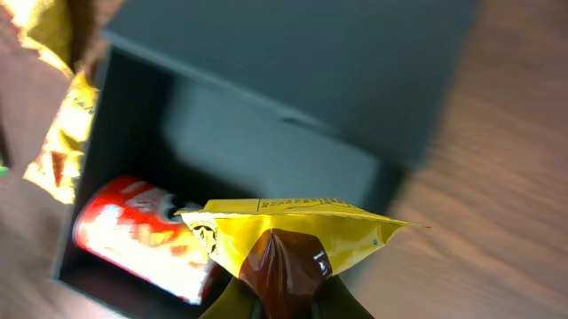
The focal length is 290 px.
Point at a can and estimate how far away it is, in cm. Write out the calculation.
Pixel: (127, 229)
Edge pixels: (90, 202), (212, 264)
Size in pixels = √((212 − 90)² + (264 − 202)²) = 137 px
Actual size ≈ 10.3 cm
Depth = focal length × actual size ÷ size in pixels = 290 × 10.3 ÷ 137 = 21.8 cm
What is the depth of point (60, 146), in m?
0.248
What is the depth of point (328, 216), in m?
0.080
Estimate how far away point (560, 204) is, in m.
0.221
